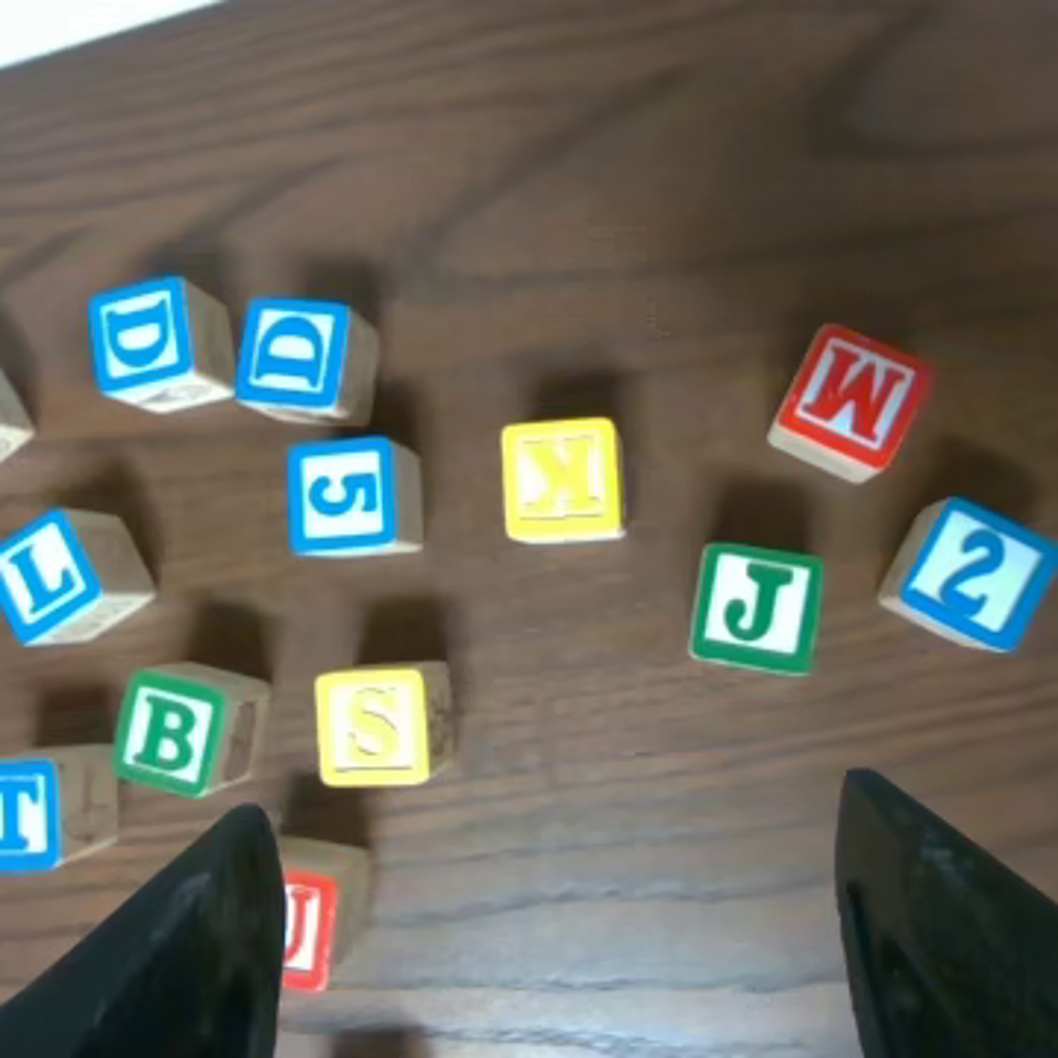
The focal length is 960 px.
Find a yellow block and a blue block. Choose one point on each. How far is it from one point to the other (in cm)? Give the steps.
Yellow block: at (562, 504), depth ≈ 25.1 cm
Blue block: at (7, 789), depth ≈ 27.1 cm
Difference across the image ≈ 17.7 cm
Depth difference = 27.1 - 25.1 = 2.0 cm
Total distance = sqrt(difference across the image^2 + depth difference^2) = sqrt(17.7^2 + 2.0^2) = 17.8 cm
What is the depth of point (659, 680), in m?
0.273
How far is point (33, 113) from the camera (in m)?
0.322
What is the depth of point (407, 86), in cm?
30.1
